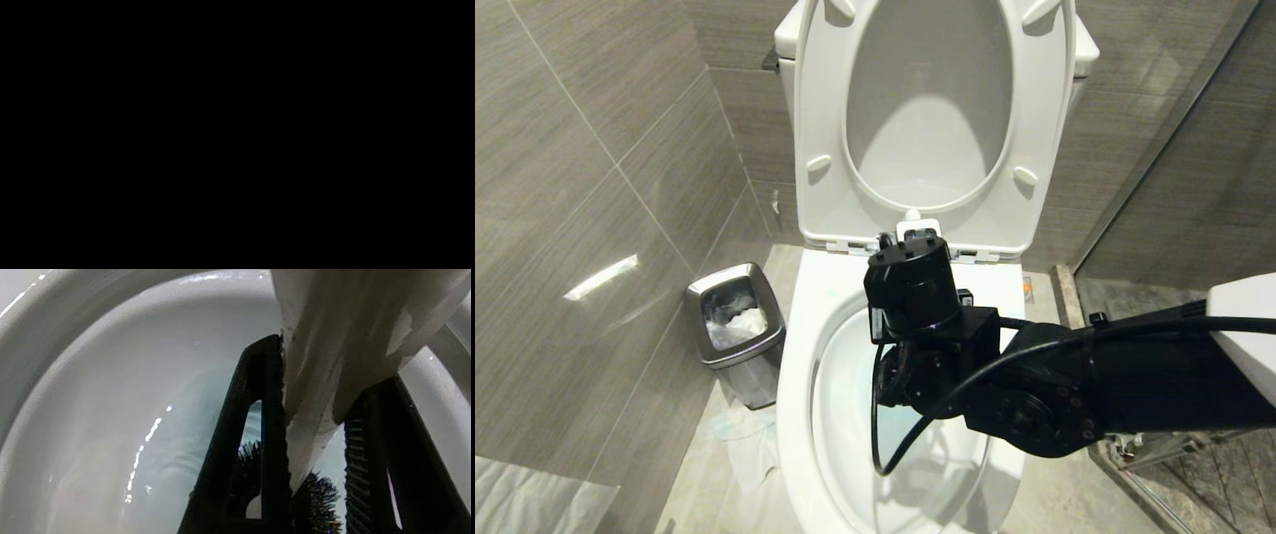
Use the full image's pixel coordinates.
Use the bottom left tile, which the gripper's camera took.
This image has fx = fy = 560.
does the basin seen at (x=66, y=488) sit further than 32 inches away from the lens -> no
Which is the more faraway one, point (x=114, y=388) or point (x=2, y=382)? -> point (x=114, y=388)
Estimate the distance from the camera to point (x=128, y=329). No need to be exact. -> ~13 inches
Is it more than 9 inches from the camera to point (x=172, y=505)? -> yes
